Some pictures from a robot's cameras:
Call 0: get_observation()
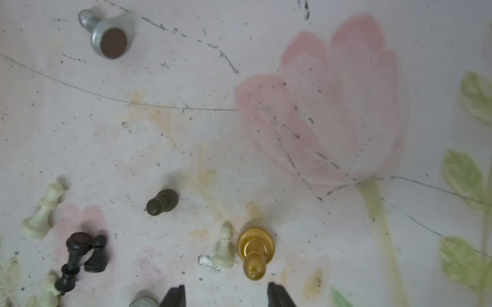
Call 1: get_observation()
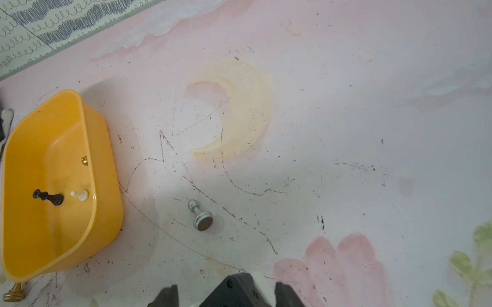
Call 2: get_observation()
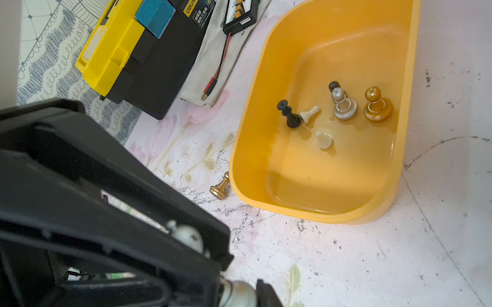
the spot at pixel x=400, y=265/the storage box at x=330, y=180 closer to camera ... spot at pixel x=400, y=265
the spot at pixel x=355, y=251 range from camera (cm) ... 24
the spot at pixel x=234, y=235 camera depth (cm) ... 32
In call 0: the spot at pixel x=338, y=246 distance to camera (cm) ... 17
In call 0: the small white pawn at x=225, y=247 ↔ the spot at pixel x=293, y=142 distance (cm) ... 8
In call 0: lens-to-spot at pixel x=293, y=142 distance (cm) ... 17
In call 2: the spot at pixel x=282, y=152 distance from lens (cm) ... 33
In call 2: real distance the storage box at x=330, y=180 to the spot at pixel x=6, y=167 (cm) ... 27
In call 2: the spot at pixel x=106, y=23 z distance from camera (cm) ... 45
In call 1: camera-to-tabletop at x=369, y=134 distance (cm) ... 29
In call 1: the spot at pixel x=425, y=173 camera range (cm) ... 26
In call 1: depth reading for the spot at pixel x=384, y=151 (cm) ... 28
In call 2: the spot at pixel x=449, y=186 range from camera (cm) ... 22
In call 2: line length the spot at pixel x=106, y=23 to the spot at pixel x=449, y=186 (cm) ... 55
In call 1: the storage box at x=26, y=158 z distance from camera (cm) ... 38
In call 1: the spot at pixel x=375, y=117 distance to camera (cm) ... 29
